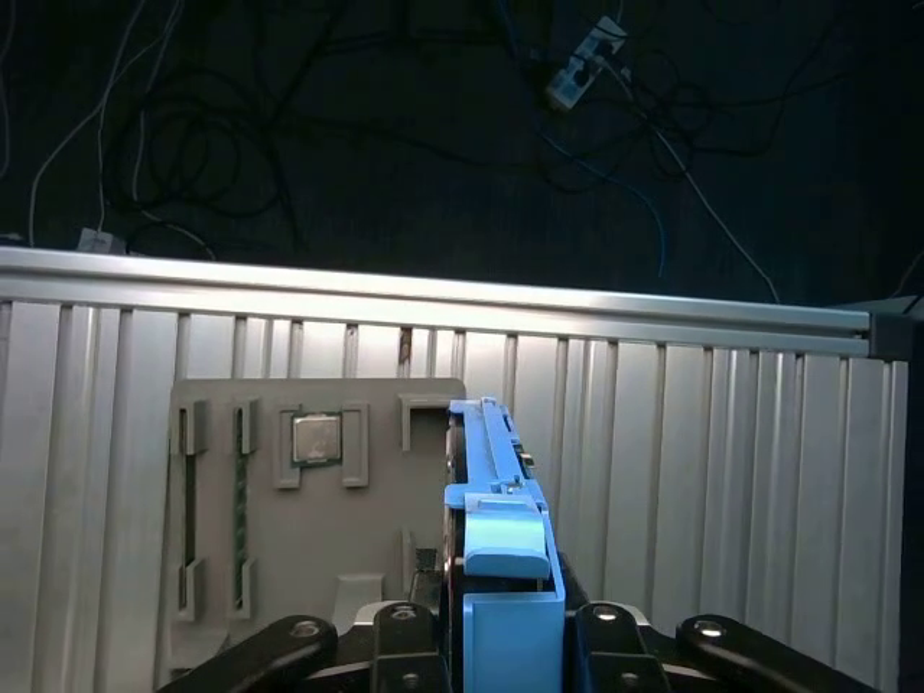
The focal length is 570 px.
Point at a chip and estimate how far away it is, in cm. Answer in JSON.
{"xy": [312, 439], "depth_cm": 40.1}
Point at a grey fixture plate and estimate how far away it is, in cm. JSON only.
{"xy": [218, 576], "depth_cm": 39.5}
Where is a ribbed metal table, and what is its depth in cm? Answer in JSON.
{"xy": [722, 433], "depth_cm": 45.4}
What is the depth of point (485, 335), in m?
0.435
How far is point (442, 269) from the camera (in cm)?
127.4
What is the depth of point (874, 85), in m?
1.381
